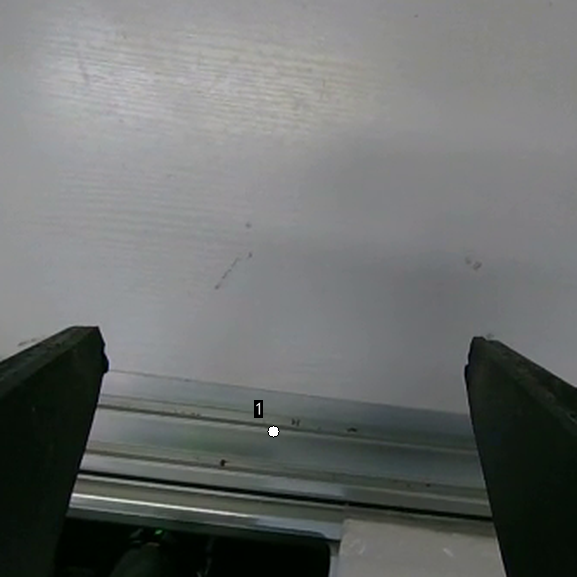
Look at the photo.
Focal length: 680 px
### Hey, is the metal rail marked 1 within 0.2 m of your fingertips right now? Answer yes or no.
No

